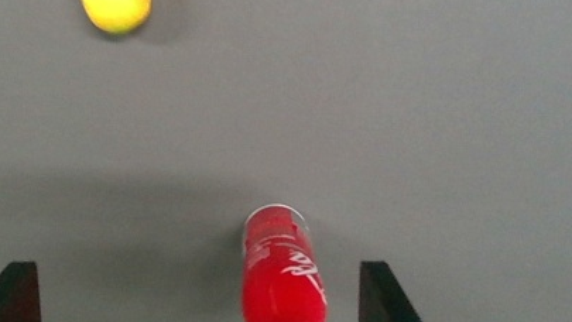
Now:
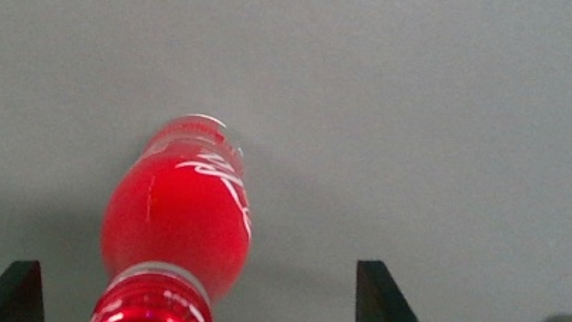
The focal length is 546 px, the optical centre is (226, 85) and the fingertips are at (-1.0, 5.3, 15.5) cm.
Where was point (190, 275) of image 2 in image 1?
out of view
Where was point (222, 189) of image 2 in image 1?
[309, 283]
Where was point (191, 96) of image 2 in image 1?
[269, 192]
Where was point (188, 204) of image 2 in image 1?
[294, 300]
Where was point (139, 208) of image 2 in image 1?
[268, 306]
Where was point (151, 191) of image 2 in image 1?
[272, 294]
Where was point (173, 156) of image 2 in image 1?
[276, 262]
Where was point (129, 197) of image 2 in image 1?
[259, 297]
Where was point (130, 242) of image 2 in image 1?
out of view
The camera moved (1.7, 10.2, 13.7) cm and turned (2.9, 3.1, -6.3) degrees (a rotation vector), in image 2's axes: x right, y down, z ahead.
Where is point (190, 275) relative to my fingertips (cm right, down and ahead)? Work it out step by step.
Same point in image 1: out of view, so can't triangulate
Depth ≈ 12.2 cm
Right of the camera = (x - centre x) × depth / focal length = (190 - 226) × 12.2 / 546 = -0.8 cm
Down from the camera = (y - centre y) × depth / focal length = (275 - 85) × 12.2 / 546 = 4.2 cm
From the fingertips = (right, down, depth) - fingertips = (-0.8, 4.2, 12.2) - (-1.0, 5.3, 15.5) = (0.2, -1.1, -3.3) cm
Between the fingers? maybe
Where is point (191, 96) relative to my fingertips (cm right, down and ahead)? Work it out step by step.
Same point in image 1: (269, 192)
Lens distortion: small
Without the rotation = (269, 192) rotated by (-2.9, -3.1, 6.3) degrees = (226, 223)
Shift in y = 223 - 96 = 127 px
Pixels from centre = 223 - 85 = 138 px
Depth = (focal length × move down - pixels from centre × move ahead) / shift = (546 × 10.2 - 138 × 13.7) / 127 = (5569.2 - 1890.6) / 127 = 3678.6 / 127 = 29.0 cm
Right of the camera = (x - centre x) × depth / focal length = (191 - 226) × 29.0 / 546 = -1.9 cm
Down from the camera = (y - centre y) × depth / focal length = (96 - 85) × 29.0 / 546 = 0.6 cm
From the fingertips = (right, down, depth) - fingertips = (-1.9, 0.6, 29.0) - (-1.0, 5.3, 15.5) = (-0.9, -4.7, 13.5) cm
Between the fingers? no
